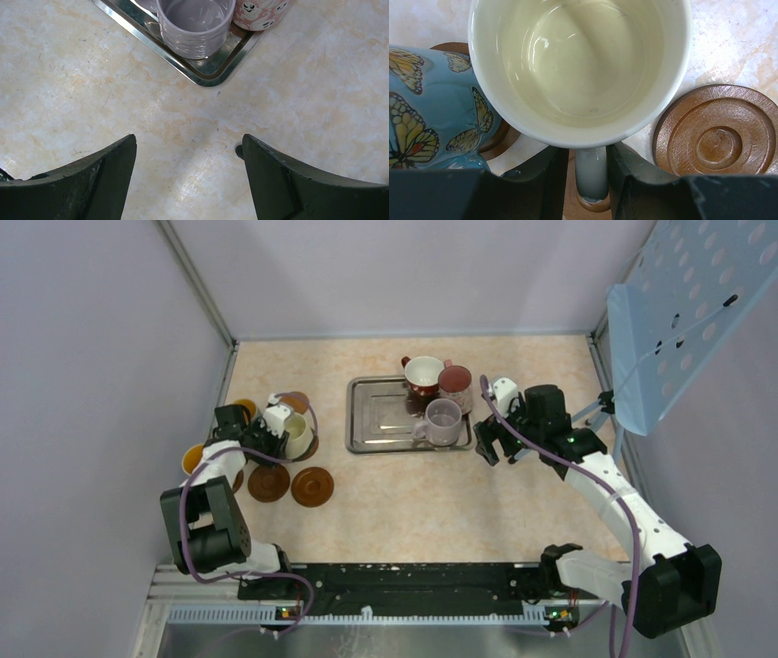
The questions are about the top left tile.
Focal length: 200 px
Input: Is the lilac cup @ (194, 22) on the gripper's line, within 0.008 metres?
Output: no
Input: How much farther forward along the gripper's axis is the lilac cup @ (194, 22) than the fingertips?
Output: 22.1 centimetres
